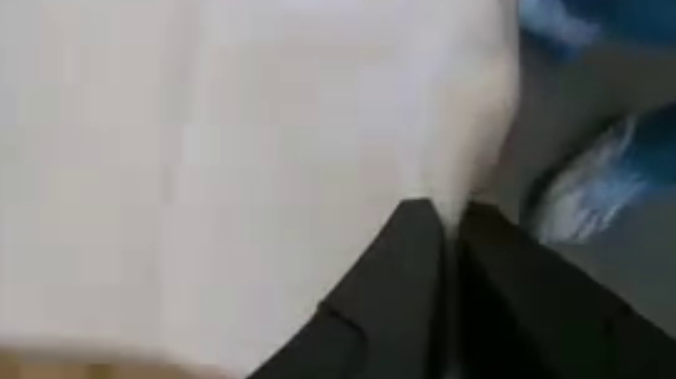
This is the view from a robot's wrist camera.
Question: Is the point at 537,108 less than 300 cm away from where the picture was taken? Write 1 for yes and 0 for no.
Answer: 1

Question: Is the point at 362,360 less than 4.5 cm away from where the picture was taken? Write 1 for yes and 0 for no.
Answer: 0

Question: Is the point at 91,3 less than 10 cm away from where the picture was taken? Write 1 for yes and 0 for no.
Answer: 0

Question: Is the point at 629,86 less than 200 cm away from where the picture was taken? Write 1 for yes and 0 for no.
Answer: 1

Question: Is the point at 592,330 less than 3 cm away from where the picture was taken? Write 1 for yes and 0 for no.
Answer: 0

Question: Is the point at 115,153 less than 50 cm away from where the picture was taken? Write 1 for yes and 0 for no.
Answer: 1

